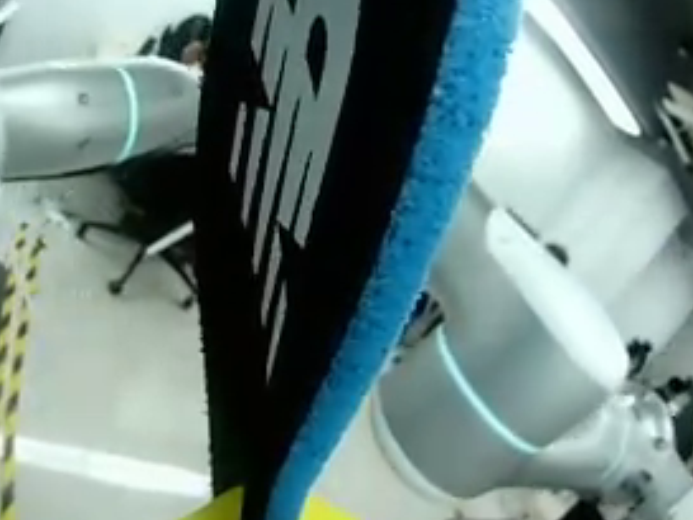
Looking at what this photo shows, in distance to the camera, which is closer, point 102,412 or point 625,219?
point 102,412

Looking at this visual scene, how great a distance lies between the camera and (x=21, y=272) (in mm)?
1877

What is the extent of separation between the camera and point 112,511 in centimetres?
135.4

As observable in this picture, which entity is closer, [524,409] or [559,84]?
[524,409]

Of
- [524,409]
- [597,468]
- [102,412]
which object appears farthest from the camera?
[102,412]

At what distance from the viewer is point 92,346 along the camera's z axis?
1860mm

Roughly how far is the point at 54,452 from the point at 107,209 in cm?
163.4

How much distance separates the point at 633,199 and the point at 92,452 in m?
4.93

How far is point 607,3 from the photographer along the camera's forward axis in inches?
123.01

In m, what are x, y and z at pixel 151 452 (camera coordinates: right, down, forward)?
(-0.651, 0.656, 1.646)

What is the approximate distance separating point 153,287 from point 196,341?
34.7cm

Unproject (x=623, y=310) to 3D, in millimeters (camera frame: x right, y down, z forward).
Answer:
(3337, 557, 5805)

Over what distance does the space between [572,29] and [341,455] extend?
2984 mm

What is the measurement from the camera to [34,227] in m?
2.15

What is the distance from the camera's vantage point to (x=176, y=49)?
2620 mm

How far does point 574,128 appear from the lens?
166.55 inches

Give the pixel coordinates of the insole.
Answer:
[346, 97]

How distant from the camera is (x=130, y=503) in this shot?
1.43m
